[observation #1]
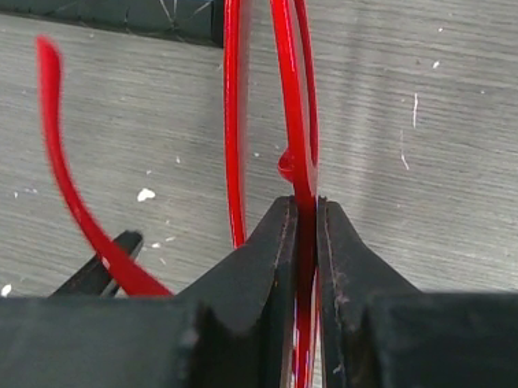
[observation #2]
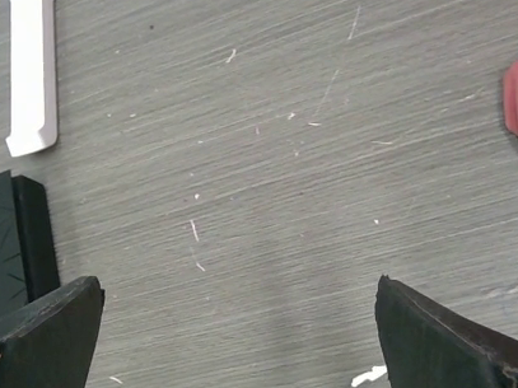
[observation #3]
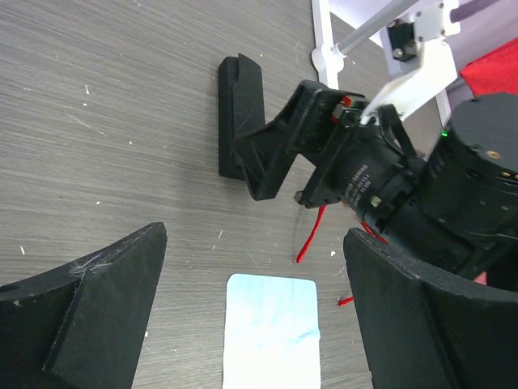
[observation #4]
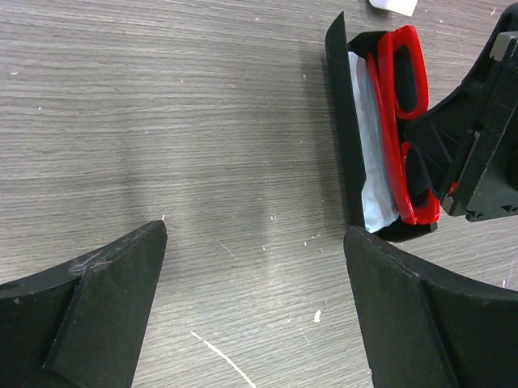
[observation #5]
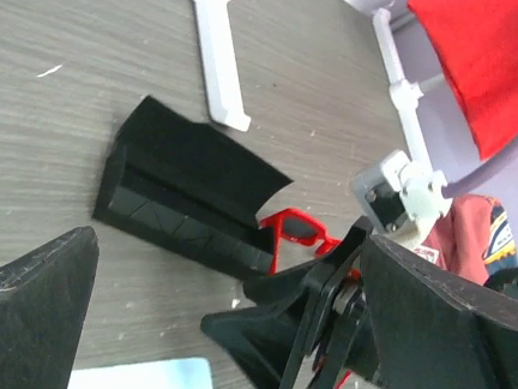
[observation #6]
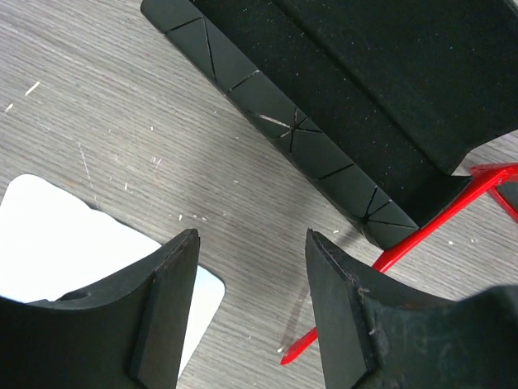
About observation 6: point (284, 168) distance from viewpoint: 6.9 inches
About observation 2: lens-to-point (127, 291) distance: 13.5 inches
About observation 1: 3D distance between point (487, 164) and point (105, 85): 8.3 inches
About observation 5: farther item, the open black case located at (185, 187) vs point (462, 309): the open black case located at (185, 187)
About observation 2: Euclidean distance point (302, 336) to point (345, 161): 4.6 inches
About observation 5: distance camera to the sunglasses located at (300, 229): 18.4 inches
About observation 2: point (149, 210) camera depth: 14.1 inches
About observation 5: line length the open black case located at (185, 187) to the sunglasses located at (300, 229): 5.4 inches
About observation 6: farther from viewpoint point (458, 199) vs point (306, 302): point (306, 302)
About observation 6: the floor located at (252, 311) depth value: 7.2 inches
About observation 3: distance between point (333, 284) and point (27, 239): 14.1 inches
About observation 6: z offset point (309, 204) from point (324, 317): 2.7 inches
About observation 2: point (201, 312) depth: 12.8 inches
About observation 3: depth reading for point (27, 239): 10.1 inches
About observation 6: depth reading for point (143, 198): 7.0 inches
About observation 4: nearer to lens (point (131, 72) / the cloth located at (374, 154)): point (131, 72)
